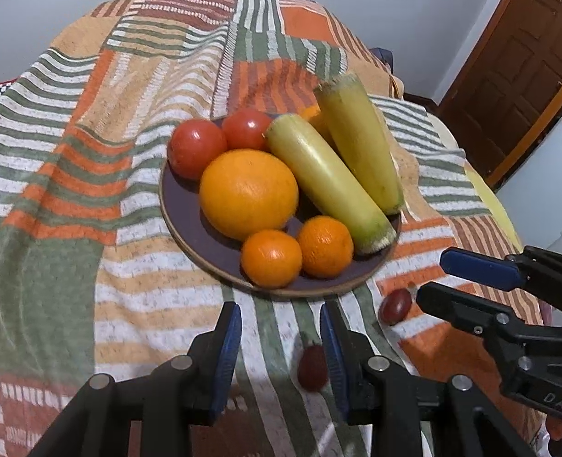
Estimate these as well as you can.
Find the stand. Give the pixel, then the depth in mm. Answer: I can't tell, because I don't see any stand.
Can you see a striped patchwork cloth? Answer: Yes.
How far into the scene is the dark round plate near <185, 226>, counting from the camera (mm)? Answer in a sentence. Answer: The photo places the dark round plate near <185, 226> at a depth of 170 millimeters.
